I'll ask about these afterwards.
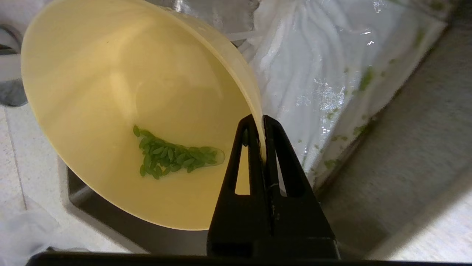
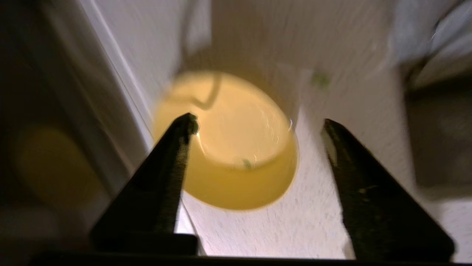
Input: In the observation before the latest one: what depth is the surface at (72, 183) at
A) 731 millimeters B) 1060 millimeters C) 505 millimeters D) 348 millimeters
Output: D) 348 millimeters
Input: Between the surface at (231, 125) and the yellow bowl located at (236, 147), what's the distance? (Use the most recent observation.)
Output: 22 millimeters
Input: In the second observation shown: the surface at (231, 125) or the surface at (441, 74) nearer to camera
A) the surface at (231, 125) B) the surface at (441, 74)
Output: B) the surface at (441, 74)
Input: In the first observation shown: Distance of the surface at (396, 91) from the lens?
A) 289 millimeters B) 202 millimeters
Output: A) 289 millimeters
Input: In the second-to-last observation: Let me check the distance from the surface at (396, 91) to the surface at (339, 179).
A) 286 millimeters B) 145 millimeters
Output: B) 145 millimeters
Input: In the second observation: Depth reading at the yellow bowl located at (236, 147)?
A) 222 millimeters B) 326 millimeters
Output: A) 222 millimeters
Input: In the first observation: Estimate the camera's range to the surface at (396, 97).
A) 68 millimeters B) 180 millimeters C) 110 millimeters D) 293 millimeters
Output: D) 293 millimeters
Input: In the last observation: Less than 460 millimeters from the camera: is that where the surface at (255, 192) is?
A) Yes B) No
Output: A) Yes
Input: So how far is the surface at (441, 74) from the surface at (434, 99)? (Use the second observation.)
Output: 18 millimeters
